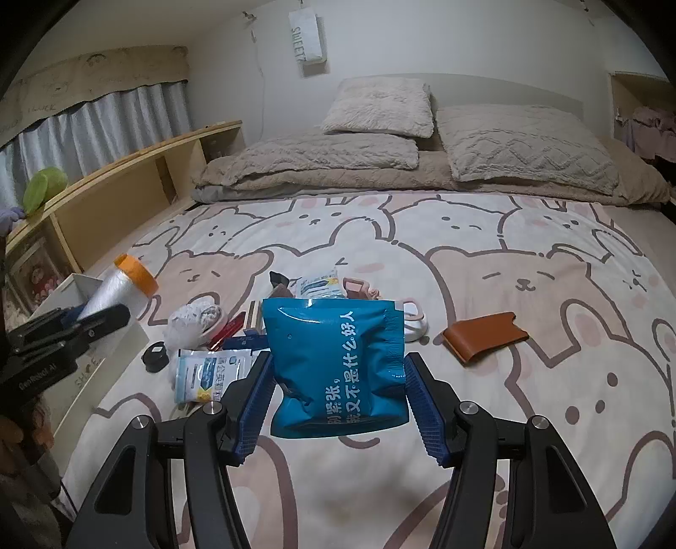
Fingers open to 0.093 metres. Is the blue packet too wide for them?
=> no
When the blue packet is moved over to the brown wallet, does it end up farther from the camera or closer to it?
=> farther
Pretend the robot grabs the brown wallet and brings it to the blue packet. Does the gripper carry it left or right in the frame?
=> left
